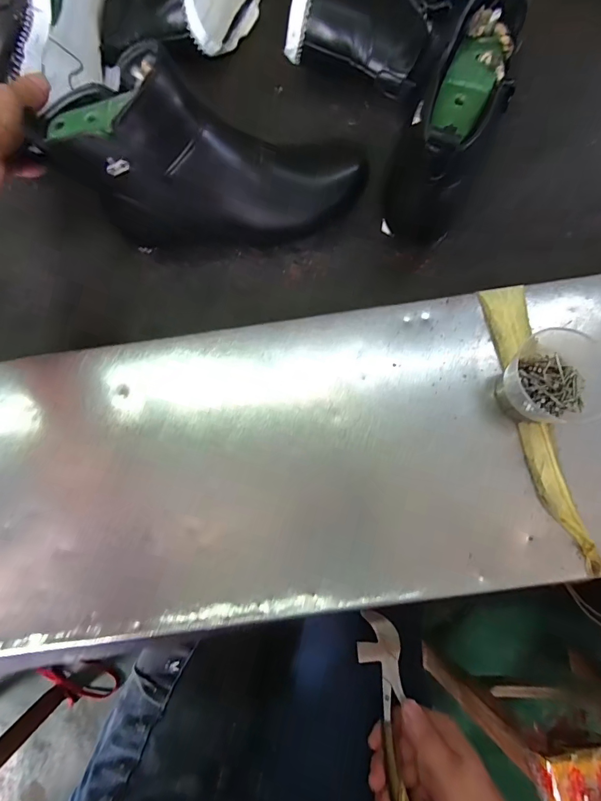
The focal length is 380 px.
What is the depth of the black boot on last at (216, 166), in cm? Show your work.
Edge pixels: (62, 106), (316, 231)
Physical size ≈ 24.3 cm
Size in pixels = √((316 − 62)² + (231 − 106)²) = 283 px
Depth = focal length × physical size / size in pixels = 380 × 24.3 / 283 = 32.6 cm
